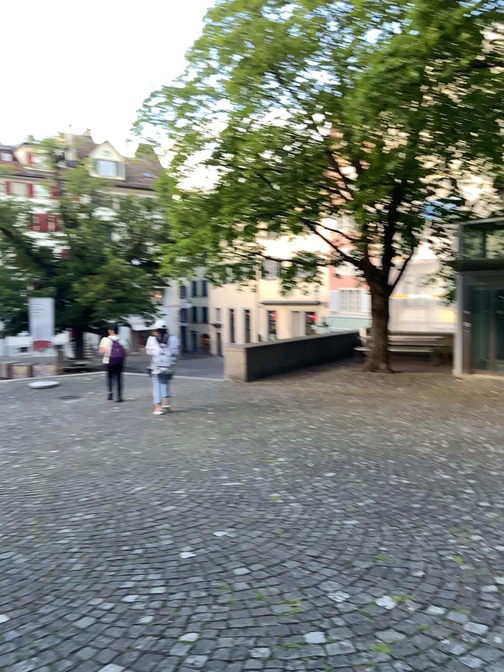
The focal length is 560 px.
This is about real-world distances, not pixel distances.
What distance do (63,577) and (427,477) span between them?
2905 millimetres

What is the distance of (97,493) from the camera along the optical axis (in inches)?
183

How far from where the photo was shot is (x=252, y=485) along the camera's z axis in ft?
15.3

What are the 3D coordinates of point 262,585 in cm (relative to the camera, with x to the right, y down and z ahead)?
(6, 130, 284)

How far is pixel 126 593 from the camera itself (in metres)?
2.84

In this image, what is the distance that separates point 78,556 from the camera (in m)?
3.36

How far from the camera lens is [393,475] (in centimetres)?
474

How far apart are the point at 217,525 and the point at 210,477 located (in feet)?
3.96

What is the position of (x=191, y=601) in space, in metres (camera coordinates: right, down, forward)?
(-0.29, 1.32, 2.72)

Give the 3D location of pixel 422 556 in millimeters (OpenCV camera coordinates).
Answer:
(944, 1253, 3092)

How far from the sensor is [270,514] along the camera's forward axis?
12.9 feet

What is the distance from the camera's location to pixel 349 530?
11.7ft

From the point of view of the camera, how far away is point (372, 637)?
7.68 ft

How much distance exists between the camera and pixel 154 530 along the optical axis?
373cm
